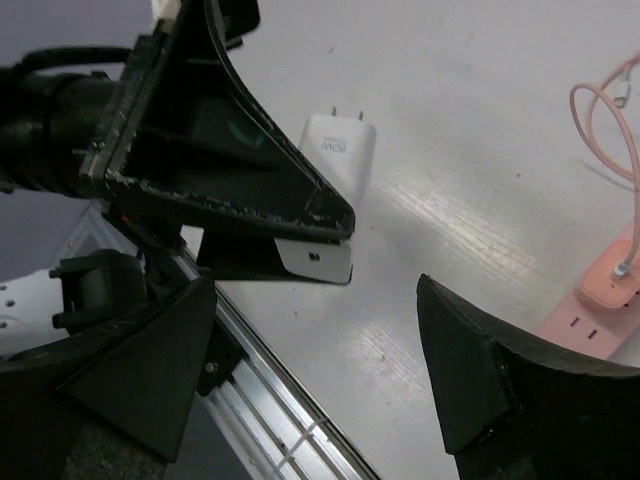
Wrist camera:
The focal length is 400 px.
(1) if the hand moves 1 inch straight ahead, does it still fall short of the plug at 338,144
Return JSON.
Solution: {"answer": true}
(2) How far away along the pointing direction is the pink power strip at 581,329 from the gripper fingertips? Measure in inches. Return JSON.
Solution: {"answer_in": 1.8}
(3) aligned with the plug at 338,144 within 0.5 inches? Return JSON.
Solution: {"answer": false}
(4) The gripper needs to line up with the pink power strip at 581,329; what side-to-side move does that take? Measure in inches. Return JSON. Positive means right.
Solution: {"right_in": 7.2}
